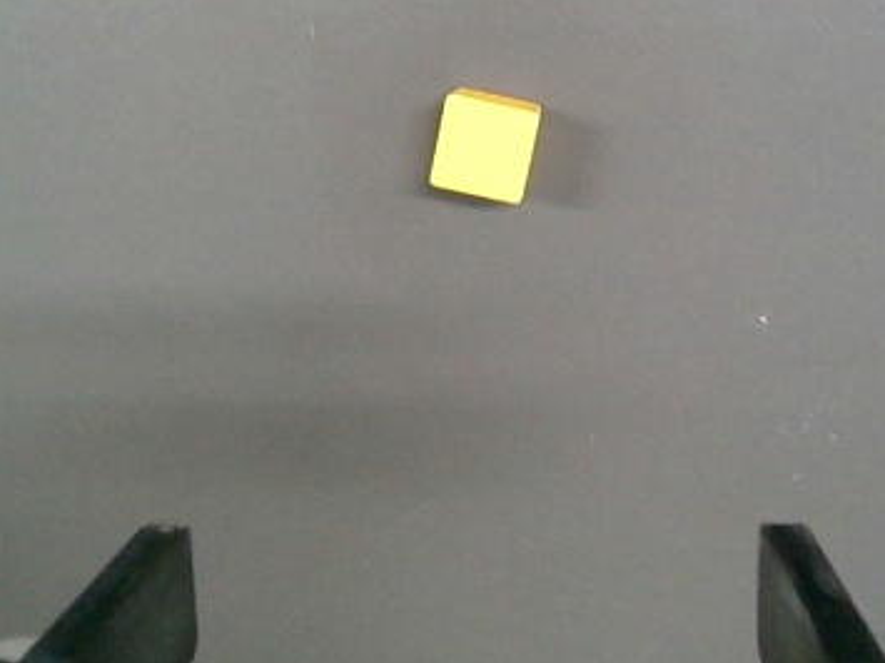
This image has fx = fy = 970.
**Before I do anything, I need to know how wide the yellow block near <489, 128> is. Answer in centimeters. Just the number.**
4.8

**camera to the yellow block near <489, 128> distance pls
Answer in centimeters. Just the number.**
50.2

